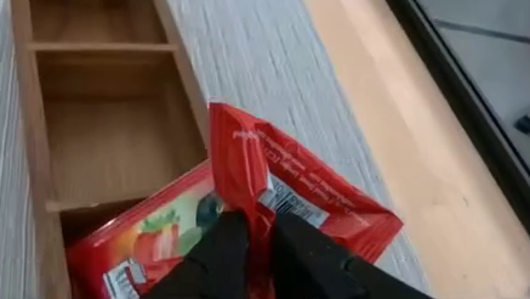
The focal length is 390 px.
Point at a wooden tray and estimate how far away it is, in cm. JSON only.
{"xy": [113, 105], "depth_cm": 22.1}
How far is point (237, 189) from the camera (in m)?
0.101
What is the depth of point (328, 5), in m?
0.367
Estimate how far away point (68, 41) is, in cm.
23.4
